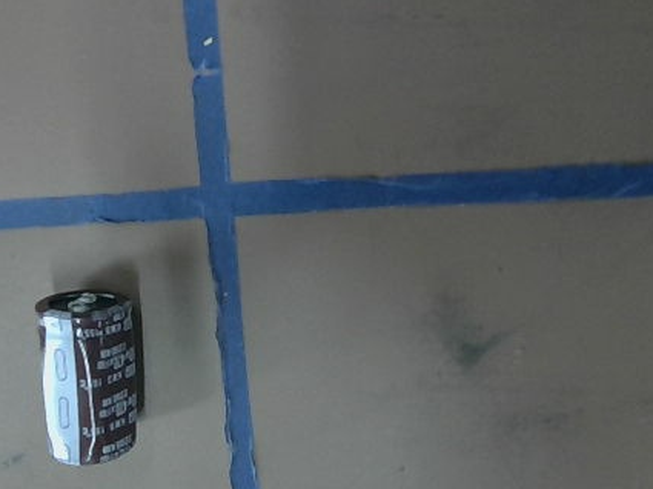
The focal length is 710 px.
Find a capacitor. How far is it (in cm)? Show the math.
Pixel: (91, 365)
Edges: (83, 291), (98, 461)
Size in pixels = √((98 − 83)² + (461 − 291)²) = 171 px
Actual size ≈ 5.5 cm
Distance from the camera = focal length × actual size / size in pixels = 710 × 5.5 / 171 = 22.8 cm
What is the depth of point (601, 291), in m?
0.22
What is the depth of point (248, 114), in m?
0.22
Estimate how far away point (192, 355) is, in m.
0.24
